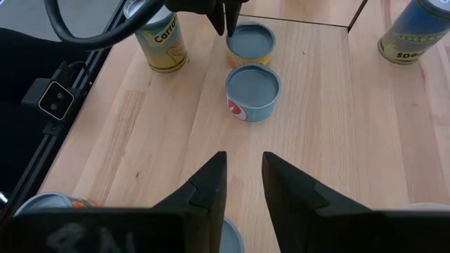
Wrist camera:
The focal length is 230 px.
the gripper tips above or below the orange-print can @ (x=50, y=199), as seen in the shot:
Above
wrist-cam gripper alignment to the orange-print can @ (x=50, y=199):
Left 19.3 centimeters, down 10.0 centimeters
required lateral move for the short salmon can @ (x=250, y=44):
Right
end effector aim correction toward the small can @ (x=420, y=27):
Right 26.4 centimeters, up 7.5 centimeters
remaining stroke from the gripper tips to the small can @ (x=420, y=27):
25.0 centimeters
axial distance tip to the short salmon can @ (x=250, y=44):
22.4 centimeters
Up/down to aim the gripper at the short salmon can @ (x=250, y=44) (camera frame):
Up
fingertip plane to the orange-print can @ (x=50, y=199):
9.9 centimeters
